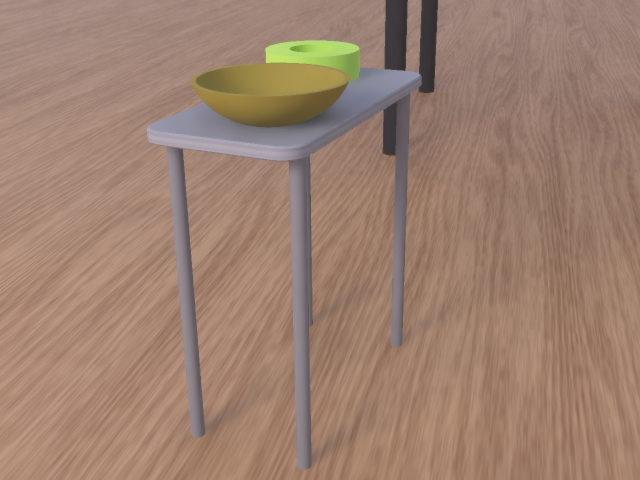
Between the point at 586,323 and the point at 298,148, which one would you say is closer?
the point at 298,148

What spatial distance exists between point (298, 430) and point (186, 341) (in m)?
0.089

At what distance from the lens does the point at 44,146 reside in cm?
116.9

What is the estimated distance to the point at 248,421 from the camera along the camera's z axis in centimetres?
55.8

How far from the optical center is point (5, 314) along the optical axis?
27.68 inches

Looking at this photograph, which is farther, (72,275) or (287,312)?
(72,275)

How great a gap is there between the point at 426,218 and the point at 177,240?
458 mm

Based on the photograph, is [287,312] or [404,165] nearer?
[404,165]

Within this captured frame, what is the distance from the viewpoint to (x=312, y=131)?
0.442 m

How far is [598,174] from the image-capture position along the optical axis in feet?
3.376

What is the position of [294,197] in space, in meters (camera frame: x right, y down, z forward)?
(-0.014, -0.023, 0.441)

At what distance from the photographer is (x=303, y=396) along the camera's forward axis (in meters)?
0.489

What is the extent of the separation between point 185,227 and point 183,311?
0.056m

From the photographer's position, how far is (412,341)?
65.4 centimetres

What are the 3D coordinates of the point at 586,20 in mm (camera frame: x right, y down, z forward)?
(718, -592, 2219)

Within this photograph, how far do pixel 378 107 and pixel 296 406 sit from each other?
7.42 inches

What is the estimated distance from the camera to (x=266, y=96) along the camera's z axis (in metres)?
0.419
